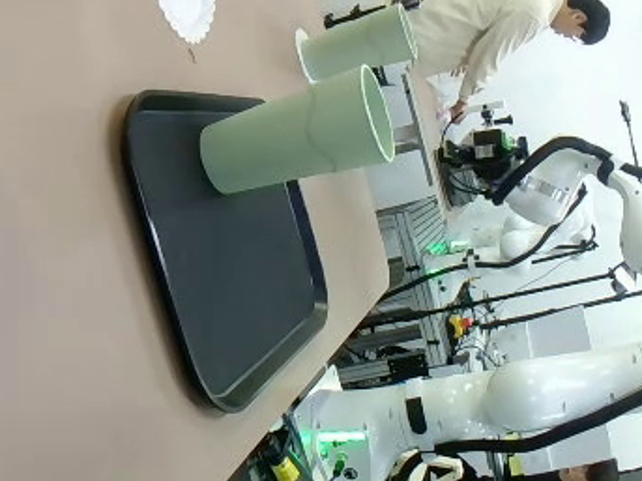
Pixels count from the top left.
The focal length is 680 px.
The spot at pixel (279, 354) from the spot at pixel (64, 401), distance in centimetres? Round it. Answer in a sentence.
=> Measured in 3D, the distance from the spot at pixel (279, 354) to the spot at pixel (64, 401) is 32 centimetres.
Is it the spot at pixel (64, 401) or the spot at pixel (88, 193) that's closer to the camera? Answer in a sentence.
=> In the depth comparison of the spot at pixel (64, 401) and the spot at pixel (88, 193), the closer one is the spot at pixel (64, 401).
From this vantage point, how far off is the spot at pixel (216, 397) in centimetres? Round it. Answer in a sentence.
=> From the lens, the spot at pixel (216, 397) is about 51 centimetres away.
How far would I have to move to get from the spot at pixel (131, 311) to the spot at pixel (88, 193) in a straight line in centimetres? Round it. Answer in a sentence.
=> The Euclidean distance from the spot at pixel (131, 311) to the spot at pixel (88, 193) measures 8 centimetres.
depth of the spot at pixel (131, 311)
Report lengths in centimetres. Round it. Answer in a sentence.
=> By my estimate, the spot at pixel (131, 311) is 44 centimetres from the camera.
Is the spot at pixel (98, 399) further away from the camera than the spot at pixel (298, 365)? Yes or no?
=> No
Check: the spot at pixel (279, 354) nearer than 30 centimetres to camera? Yes or no?
=> No
